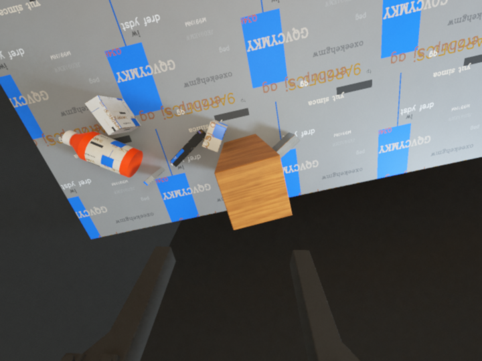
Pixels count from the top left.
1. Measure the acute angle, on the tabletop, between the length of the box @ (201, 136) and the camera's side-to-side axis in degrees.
approx. 44 deg
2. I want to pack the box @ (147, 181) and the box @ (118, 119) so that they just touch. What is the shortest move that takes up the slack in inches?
approx. 3.9in
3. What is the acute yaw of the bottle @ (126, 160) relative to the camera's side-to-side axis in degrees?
approx. 25 deg
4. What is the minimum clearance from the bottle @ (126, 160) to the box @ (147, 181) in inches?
approx. 1.5in
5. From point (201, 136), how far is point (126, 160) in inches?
approx. 6.1in
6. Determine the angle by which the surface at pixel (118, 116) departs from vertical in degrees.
approx. 0 deg
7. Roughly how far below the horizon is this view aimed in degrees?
approx. 70 deg
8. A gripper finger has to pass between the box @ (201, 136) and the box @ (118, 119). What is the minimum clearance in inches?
approx. 3.8in
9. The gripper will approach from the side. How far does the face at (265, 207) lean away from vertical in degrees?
approx. 90 deg
